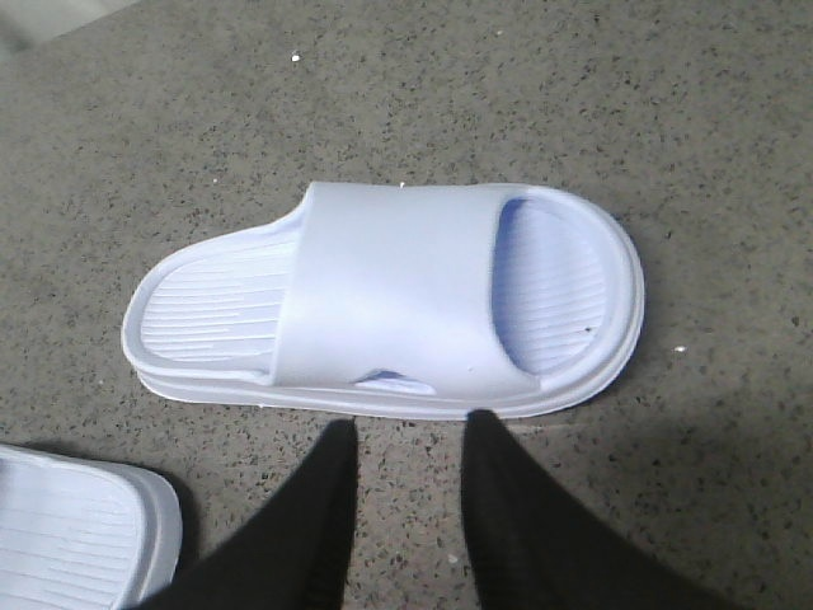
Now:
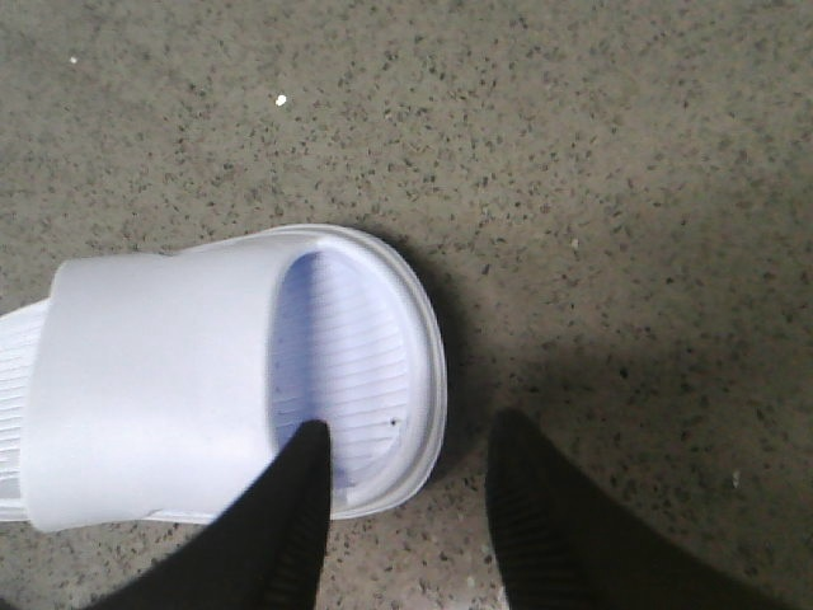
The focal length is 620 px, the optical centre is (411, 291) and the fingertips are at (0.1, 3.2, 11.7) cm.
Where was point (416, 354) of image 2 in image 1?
[621, 274]
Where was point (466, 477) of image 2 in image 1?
[638, 395]
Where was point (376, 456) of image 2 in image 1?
[566, 357]
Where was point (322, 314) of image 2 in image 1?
[518, 252]
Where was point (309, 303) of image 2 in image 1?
[508, 242]
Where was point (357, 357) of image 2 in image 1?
[551, 285]
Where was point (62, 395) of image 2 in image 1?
[318, 273]
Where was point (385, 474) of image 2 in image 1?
[578, 367]
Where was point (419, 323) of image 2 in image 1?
[624, 252]
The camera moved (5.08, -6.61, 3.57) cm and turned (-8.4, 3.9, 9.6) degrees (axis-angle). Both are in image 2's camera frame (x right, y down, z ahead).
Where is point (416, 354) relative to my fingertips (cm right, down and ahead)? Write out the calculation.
In image 1: (621, 274)
Lens distortion: small
With the camera's turn undone = (621, 274) rotated by (8.4, -3.9, -9.6) degrees = (565, 152)
Disparity in y = 152 - 354 = -202 px
Pixels from centre = 152 - 291 = -139 px
Depth = (focal length × move down - pixels from centre × move ahead) / disparity = (620 × (-6.61) - (-139) × 3.57) / (-202) = (-4098.2 - (-496.23)) / (-202) = -3601.97 / (-202) = 17.8 cm
Right of the camera = (x - centre x) × depth / focal length = (416 - 411) × 17.8 / 620 = 0.1 cm
Down from the camera = (y - centre y) × depth / focal length = (354 - 291) × 17.8 / 620 = 1.8 cm
Offset = (right, down, depth) - fingertips = (0.1, 1.8, 17.8) - (0.1, 3.2, 11.7) = (0.0, -1.4, 6.1) cm
Would closing now pinch that exact spot? no
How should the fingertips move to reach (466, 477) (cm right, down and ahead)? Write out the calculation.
In image 1: (638, 395)
Lens distortion: small
With the camera's turn undone = (638, 395) rotated by (8.4, -3.9, -9.6) degrees = (596, 268)
Disparity in y = 268 - 477 = -209 px
Pixels from centre = 268 - 291 = -23 px
Depth = (focal length × move down - pixels from centre × move ahead) / disparity = (620 × (-6.61) - (-23) × 3.57) / (-209) = (-4098.2 - (-82.11)) / (-209) = -4016.09 / (-209) = 19.2 cm
Right of the camera = (x - centre x) × depth / focal length = (466 - 411) × 19.2 / 620 = 1.7 cm
Down from the camera = (y - centre y) × depth / focal length = (477 - 291) × 19.2 / 620 = 5.8 cm
Offset = (right, down, depth) - fingertips = (1.7, 5.8, 19.2) - (0.1, 3.2, 11.7) = (1.6, 2.6, 7.5) cm
Would closing now pinch that exact spot? no
